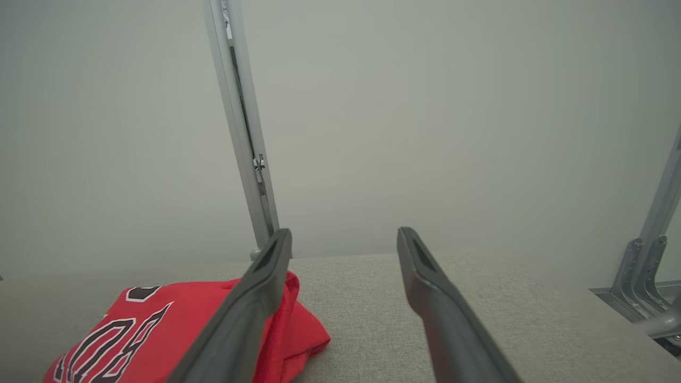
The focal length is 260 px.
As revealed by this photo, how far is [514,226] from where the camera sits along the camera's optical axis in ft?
2.161

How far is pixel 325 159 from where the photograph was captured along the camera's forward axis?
63.1 cm

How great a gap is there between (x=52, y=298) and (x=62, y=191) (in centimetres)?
46.0

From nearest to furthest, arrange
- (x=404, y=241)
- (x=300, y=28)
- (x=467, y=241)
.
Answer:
(x=404, y=241) < (x=300, y=28) < (x=467, y=241)

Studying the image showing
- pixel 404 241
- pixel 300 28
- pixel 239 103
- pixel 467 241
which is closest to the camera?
pixel 404 241

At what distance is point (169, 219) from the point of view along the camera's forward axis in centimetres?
69.1

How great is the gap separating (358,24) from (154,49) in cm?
44.3

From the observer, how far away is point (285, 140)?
2.040 feet

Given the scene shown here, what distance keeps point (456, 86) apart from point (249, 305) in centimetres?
63.0

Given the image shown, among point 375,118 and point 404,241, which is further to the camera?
point 375,118

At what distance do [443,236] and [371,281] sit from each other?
390mm

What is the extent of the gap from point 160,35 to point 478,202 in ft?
2.657

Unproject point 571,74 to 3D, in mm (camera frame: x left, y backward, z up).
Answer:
(-482, -532, 287)

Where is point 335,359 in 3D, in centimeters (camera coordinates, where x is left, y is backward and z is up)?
(0.5, -24.4, -13.9)

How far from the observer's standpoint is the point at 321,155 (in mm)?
629

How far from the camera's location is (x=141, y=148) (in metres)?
0.629

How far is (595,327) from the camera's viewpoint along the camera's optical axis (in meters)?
0.259

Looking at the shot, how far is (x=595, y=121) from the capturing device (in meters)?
0.560

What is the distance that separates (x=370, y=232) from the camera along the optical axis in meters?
0.690

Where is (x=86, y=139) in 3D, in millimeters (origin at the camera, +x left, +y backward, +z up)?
(622, -623, 175)

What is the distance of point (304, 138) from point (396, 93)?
22.8cm

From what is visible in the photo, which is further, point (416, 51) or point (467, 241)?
point (467, 241)

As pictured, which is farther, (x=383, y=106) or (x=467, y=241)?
(x=467, y=241)
